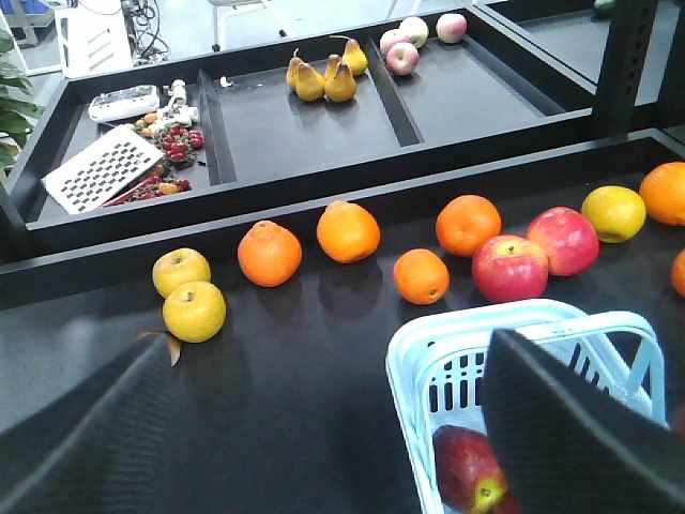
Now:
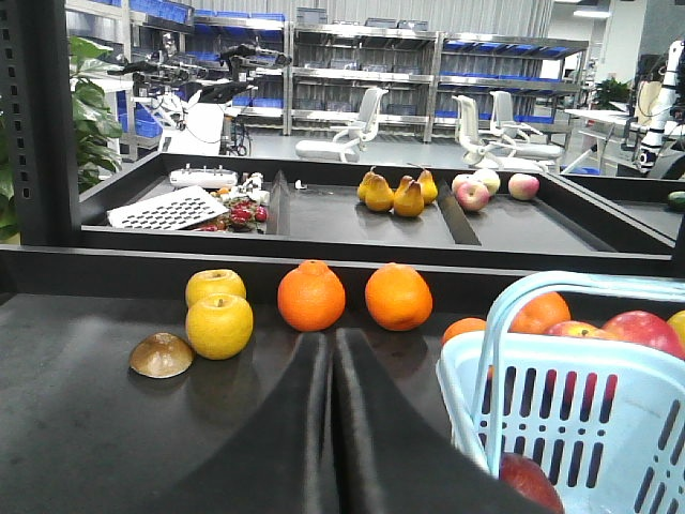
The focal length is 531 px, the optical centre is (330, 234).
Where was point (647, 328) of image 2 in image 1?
[564, 226]
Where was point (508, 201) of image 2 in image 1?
[439, 49]
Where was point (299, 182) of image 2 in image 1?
[224, 79]
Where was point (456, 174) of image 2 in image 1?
[382, 30]
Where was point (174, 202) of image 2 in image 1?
[106, 153]
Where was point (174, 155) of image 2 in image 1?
[85, 81]
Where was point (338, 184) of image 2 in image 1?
[265, 69]
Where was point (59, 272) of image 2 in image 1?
[27, 285]
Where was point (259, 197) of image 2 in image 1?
[188, 117]
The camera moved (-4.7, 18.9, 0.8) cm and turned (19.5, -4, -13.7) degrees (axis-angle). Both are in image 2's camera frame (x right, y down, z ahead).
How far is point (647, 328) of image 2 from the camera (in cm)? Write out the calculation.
In image 1: (564, 226)
Lens distortion: small
Without the rotation = (564, 226) rotated by (-19.5, 4, 13.7) degrees = (601, 484)
Parallax in y = 484 - 328 = 156 px
Pixels from centre = 484 - 234 = 250 px
Depth = (focal length * move down - pixels from centre * move ahead) / parallax = (531 * 18.9 - 250 * 0.8) / 156 = (10035.9 - 200) / 156 = 9835.9 / 156 = 63.1 cm
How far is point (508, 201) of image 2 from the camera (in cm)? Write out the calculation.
In image 1: (439, 49)
Lens distortion: small
Without the rotation = (439, 49) rotated by (-19.5, 4, 13.7) degrees = (491, 268)
Parallax in y = 268 - 201 = 67 px
Pixels from centre = 268 - 234 = 34 px
Depth = (focal length * move down - pixels from centre * move ahead) / parallax = (531 * 18.9 - 34 * 0.8) / 67 = (10035.9 - 27.2) / 67 = 10008.7 / 67 = 149.4 cm
